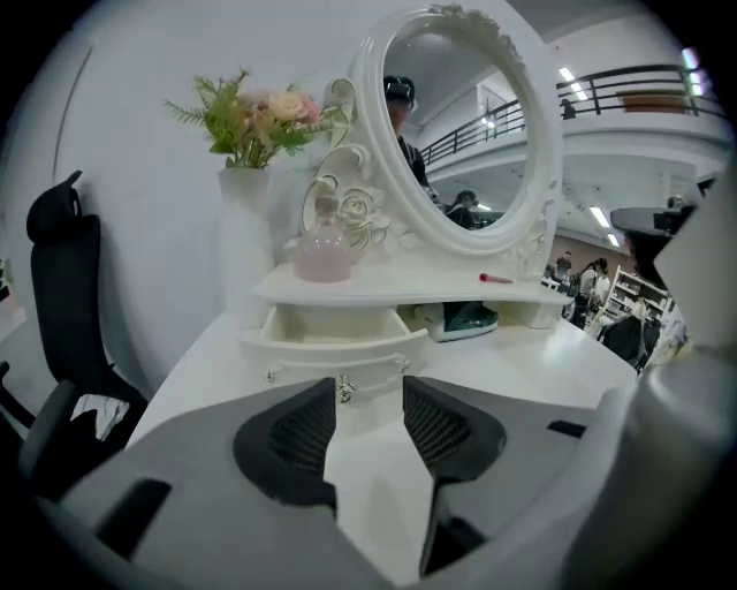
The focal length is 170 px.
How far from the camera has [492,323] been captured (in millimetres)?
302

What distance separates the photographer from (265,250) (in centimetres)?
23.7

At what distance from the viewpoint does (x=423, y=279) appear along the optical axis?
284 millimetres

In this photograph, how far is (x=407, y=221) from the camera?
0.982 ft

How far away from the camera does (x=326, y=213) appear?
0.21 m

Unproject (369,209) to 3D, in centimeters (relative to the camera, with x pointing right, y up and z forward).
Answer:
(0.1, 13.9, 26.7)

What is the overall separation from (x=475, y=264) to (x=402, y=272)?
19.2 cm

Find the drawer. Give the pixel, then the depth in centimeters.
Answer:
[333,334], 23.7 centimeters

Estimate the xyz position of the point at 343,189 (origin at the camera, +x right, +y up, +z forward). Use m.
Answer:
(-0.041, 0.173, 0.260)

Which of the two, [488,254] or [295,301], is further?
[488,254]

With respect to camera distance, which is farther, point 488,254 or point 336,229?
point 488,254

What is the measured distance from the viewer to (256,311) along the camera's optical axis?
243 millimetres

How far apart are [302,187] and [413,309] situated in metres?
0.31

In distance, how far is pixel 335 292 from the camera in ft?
0.64

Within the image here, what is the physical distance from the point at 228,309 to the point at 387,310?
0.26 m

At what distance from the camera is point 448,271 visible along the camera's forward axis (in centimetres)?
35.0

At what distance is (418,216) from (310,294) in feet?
0.77

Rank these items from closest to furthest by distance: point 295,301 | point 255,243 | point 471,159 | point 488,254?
point 295,301 → point 255,243 → point 488,254 → point 471,159
